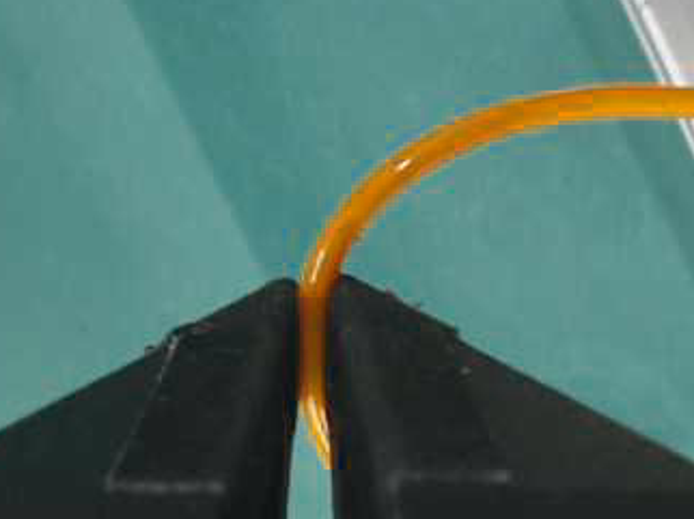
### So which is further, point <173, 444> or point <72, 80>?
point <72, 80>

### what depth is point <449, 85> at
Measure in cm. No need to be exact.
29

### How far away does point <11, 29> sit from the point where this was shot, in cm? No need to be exact.
30

### Give me the depth of point <304, 164>. Measure in cm. No need to be exact.
29

### Tell me how far into the scene point <679, 276> sits, measured from the camera. Measure in cm. No need to be exact.
29

### Depth to point <554, 162>, please. Measure in cm. No need to be exact.
29

